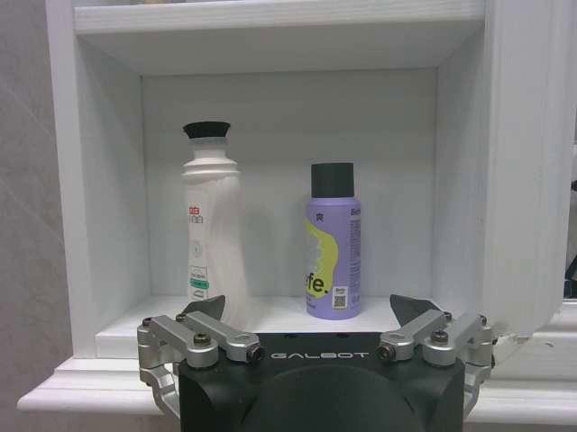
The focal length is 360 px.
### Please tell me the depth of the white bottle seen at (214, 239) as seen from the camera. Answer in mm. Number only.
253

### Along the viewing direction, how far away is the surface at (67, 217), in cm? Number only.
23.8

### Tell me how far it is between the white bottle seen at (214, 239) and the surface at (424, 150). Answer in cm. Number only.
19.6

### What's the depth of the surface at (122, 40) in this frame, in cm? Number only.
24.0

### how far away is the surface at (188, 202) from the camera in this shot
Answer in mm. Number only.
252

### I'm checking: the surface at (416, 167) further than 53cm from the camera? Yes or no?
no

